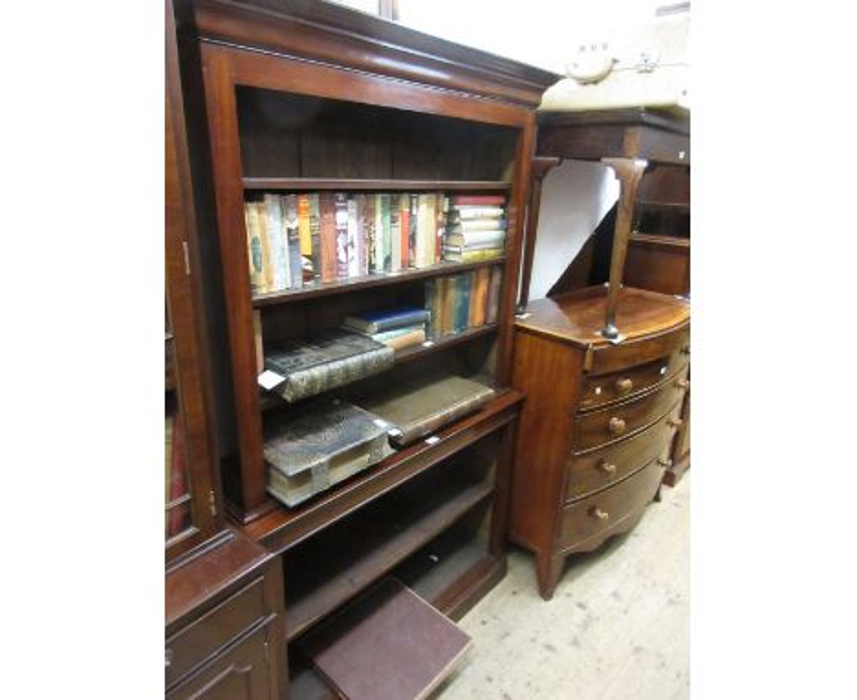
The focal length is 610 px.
[request] Tell me the distance from the camera to the row of book located at (367, 235). (Unit: feet)
[reply] 5.1 feet.
[request] I want to know how far the book located at (425, 404) is from the camera. (Unit: feet)
[reply] 6.3 feet.
